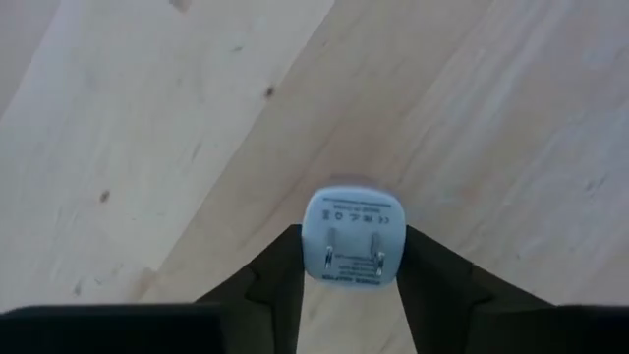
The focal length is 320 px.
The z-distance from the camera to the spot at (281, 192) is 126 millimetres.
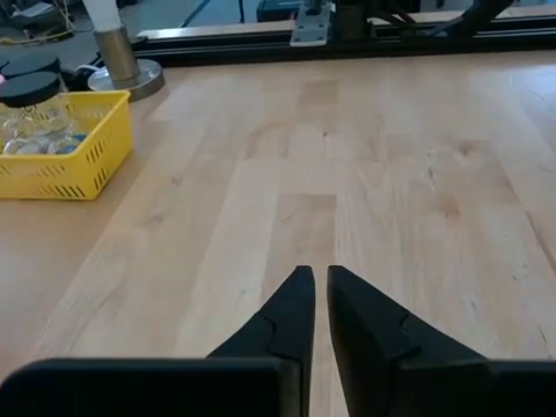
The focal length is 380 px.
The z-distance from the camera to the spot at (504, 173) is 309 millimetres.
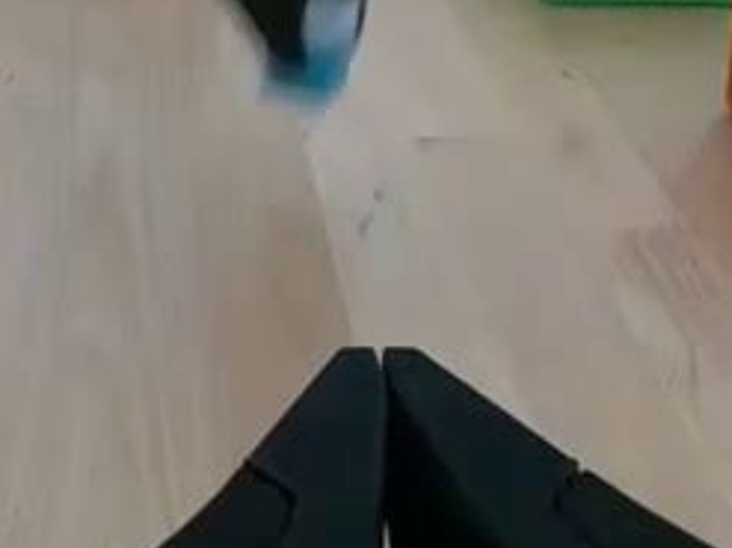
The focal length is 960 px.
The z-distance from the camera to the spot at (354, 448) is 79 millimetres.
